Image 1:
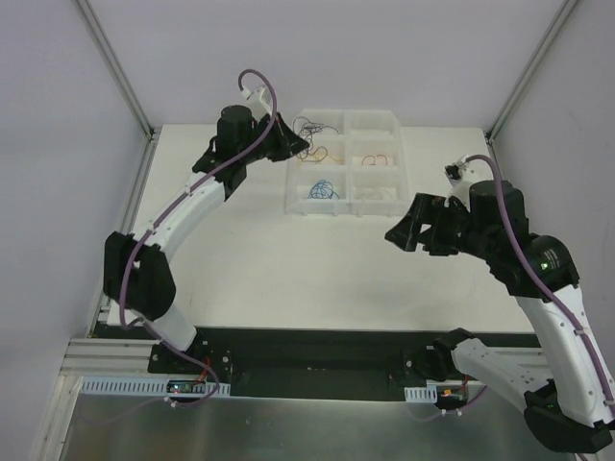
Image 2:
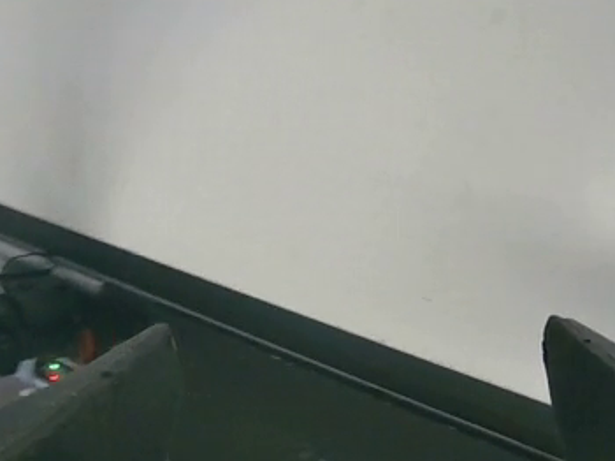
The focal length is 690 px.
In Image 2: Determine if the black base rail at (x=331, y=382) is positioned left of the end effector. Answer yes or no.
Yes.

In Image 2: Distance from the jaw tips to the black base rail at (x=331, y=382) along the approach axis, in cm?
16.7 cm.

